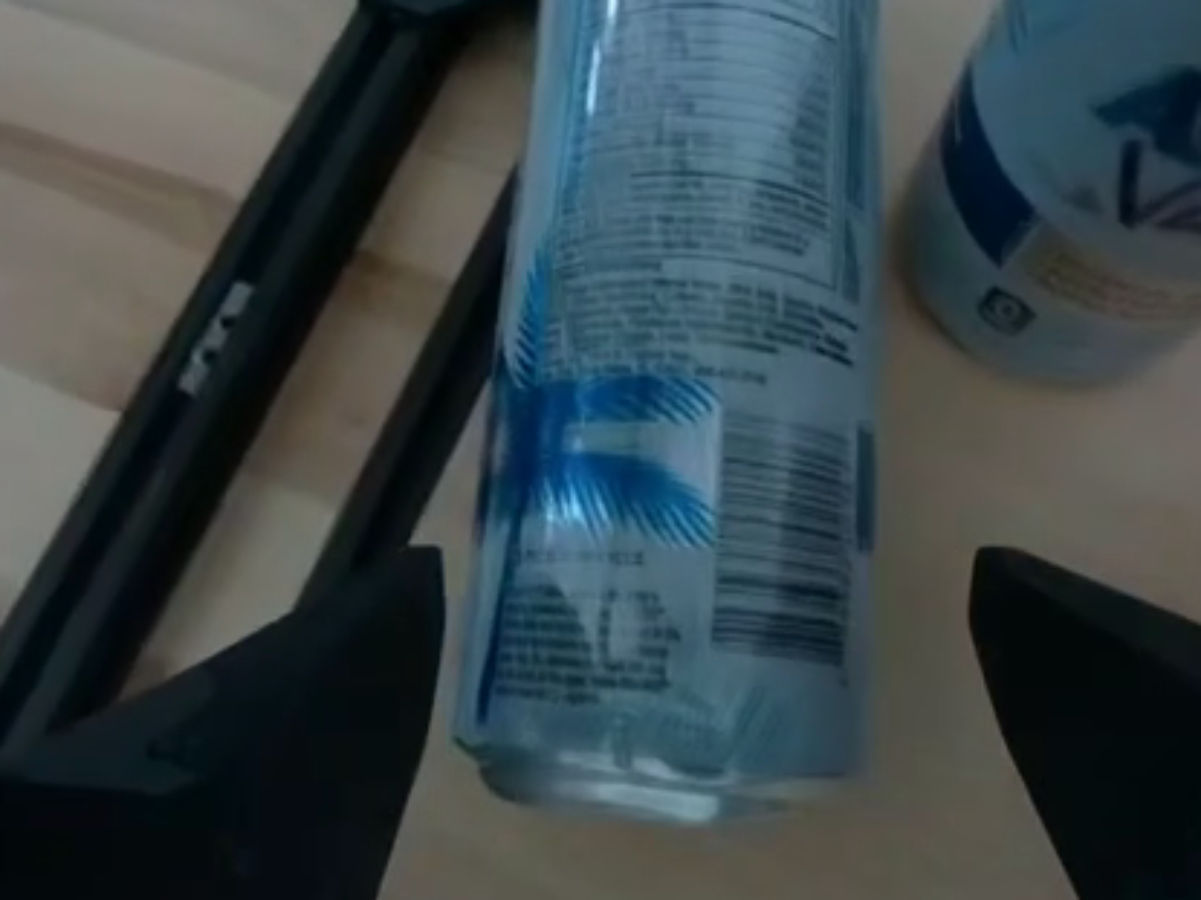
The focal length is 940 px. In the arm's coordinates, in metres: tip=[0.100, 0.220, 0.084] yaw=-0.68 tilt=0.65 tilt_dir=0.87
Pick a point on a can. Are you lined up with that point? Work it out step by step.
Can: at (678, 368)
Going straight down, the gripper lands at: (724, 593)
Offset right in the image ≈ -0.005 m
Offset up in the image ≈ 0.027 m
Image right, in the arm's axes = (cos(yaw), sin(yaw)) = (cos(-0.68), sin(-0.68)) = (0.778, -0.629)
Image up, in the arm's axes = (-sin(yaw), cos(yaw)) = (0.629, 0.778)
Move = offset right × image right + offset up × image up = -0.005 × (0.778, -0.629) + 0.027 × (0.629, 0.778) = (0.013, 0.024) m
Goal = tip + move = (0.100, 0.220) + (0.013, 0.024) = (0.113, 0.244) m
Length of the move = √(0.013² + 0.024²) = 0.027 m
Lined up (within 0.02 m)? 0.027 ≥ 0.02, so no
